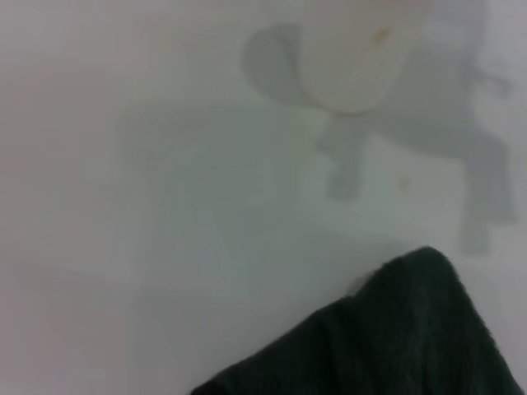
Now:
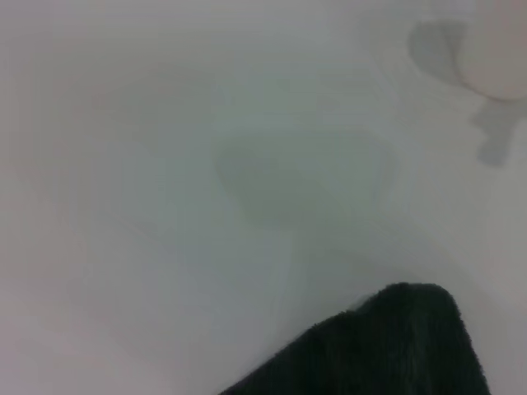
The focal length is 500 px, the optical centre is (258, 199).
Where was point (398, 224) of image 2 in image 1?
[258, 293]
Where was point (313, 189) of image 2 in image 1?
[148, 268]
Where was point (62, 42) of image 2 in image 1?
out of view
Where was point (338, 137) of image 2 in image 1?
[177, 189]
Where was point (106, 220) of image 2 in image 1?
out of view
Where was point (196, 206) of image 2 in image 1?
out of view
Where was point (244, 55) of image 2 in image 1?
[46, 96]
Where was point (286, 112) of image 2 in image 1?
[108, 166]
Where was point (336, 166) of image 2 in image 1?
[176, 230]
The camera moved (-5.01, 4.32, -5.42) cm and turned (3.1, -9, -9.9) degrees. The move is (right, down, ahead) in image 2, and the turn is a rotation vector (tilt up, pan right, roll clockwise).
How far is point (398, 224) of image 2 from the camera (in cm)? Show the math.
Match in image 1: (258, 293)
Lens distortion: small
Corrected for the turn = (258, 293) rotated by (-3.1, 9, 9.9) degrees = (318, 328)
Shift in y = 328 - 224 = 104 px
Pixels from centre = 328 - 199 = 129 px
Depth = (focal length × move down - pixels from centre × move ahead) / shift = (500 × 4.32 - 129 × (-5.42)) / 104 = (2160 - (-699.18)) / 104 = 2859.18 / 104 = 27.5 cm
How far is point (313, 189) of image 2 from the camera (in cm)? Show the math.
Match in image 1: (148, 268)
Lens distortion: small
Corrected for the turn = (148, 268) rotated by (-3.1, 9, 9.9) degrees = (215, 281)
Shift in x = 215 - 313 = -98 px
Pixels from centre = 215 - 258 = -43 px
Depth = (focal length × move right - pixels from centre × move ahead) / shift = (500 × (-5.01) - (-43) × (-5.42)) / (-98) = (-2505 - 233.06) / (-98) = -2738.06 / (-98) = 27.9 cm
